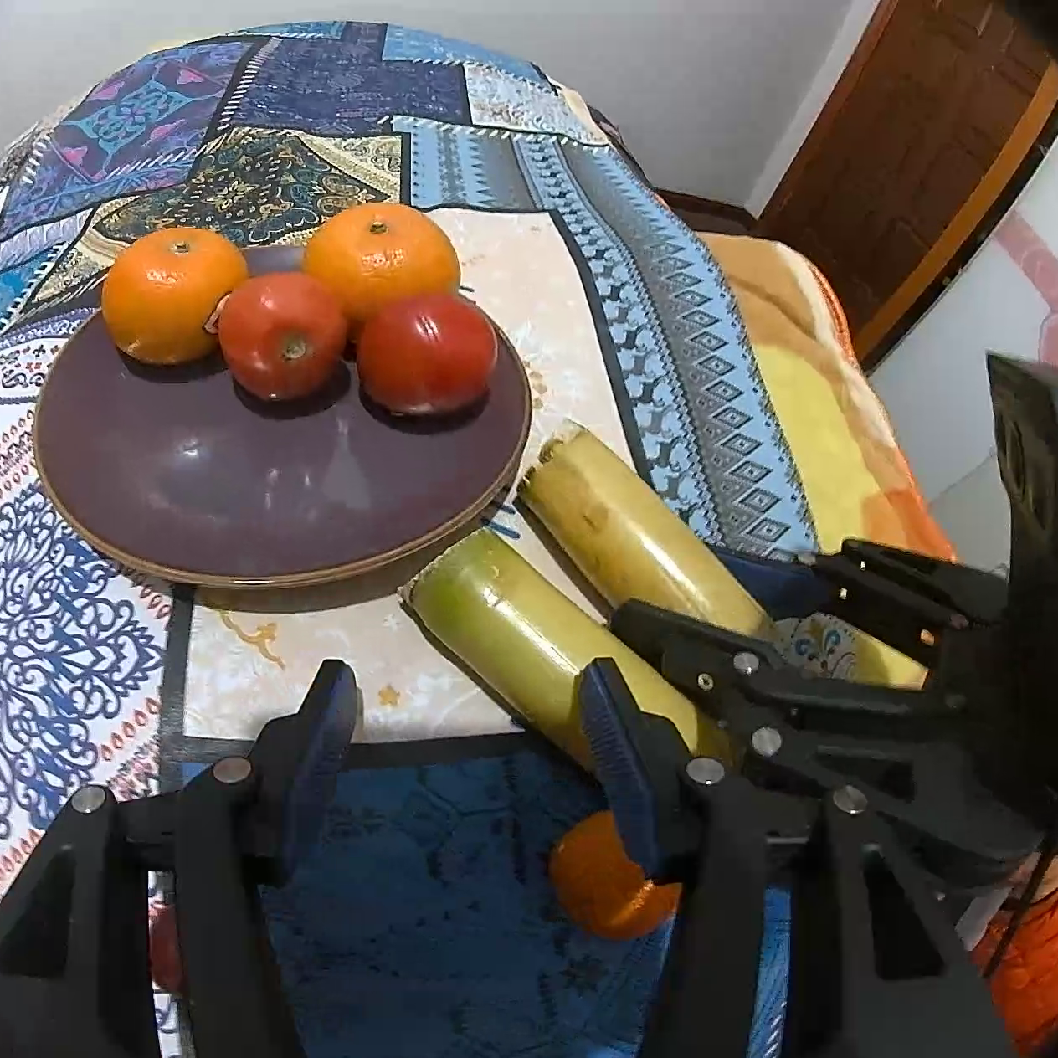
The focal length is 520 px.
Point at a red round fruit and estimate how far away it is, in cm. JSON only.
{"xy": [429, 349], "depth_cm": 16.2}
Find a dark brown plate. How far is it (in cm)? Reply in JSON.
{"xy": [192, 481], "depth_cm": 15.5}
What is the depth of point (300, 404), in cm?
18.3
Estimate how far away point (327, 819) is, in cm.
11.5
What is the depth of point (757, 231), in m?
1.638
